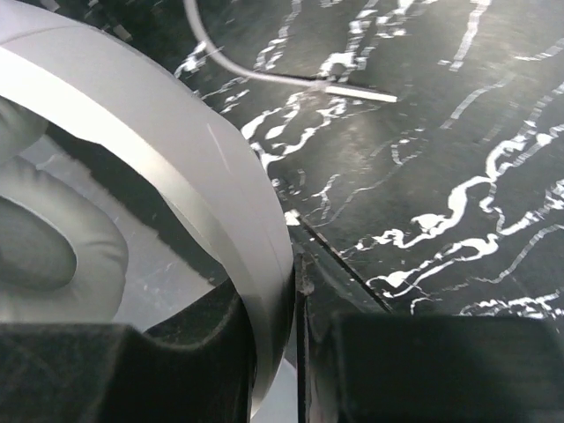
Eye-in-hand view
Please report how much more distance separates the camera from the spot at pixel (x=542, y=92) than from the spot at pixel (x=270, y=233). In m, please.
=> 0.136
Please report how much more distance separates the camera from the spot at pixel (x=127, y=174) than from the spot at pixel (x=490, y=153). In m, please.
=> 0.075
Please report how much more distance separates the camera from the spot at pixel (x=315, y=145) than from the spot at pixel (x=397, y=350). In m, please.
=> 0.261
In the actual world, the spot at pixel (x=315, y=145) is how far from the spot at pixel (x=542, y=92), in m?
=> 0.156
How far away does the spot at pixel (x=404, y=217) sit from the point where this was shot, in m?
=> 0.304
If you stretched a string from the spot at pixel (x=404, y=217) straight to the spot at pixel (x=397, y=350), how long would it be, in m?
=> 0.287
